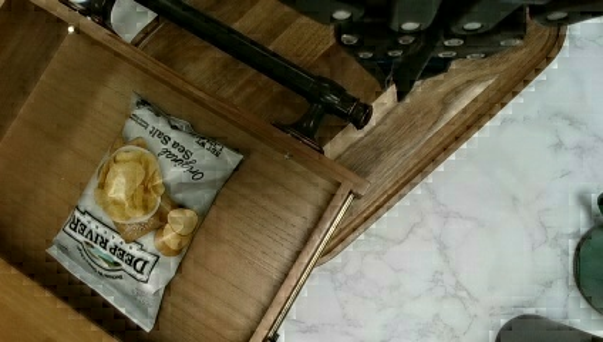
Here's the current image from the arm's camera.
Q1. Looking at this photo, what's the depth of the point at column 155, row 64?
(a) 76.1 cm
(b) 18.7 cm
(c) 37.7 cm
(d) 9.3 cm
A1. (c) 37.7 cm

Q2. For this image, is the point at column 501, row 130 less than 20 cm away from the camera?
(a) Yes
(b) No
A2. (b) No

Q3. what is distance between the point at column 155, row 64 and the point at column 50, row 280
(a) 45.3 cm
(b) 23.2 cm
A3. (b) 23.2 cm

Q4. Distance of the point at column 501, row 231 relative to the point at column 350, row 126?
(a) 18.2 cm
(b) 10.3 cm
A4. (a) 18.2 cm

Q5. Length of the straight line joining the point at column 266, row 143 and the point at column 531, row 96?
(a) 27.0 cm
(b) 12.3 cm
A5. (a) 27.0 cm

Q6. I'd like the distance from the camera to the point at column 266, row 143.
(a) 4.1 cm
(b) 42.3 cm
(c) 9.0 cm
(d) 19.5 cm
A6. (b) 42.3 cm

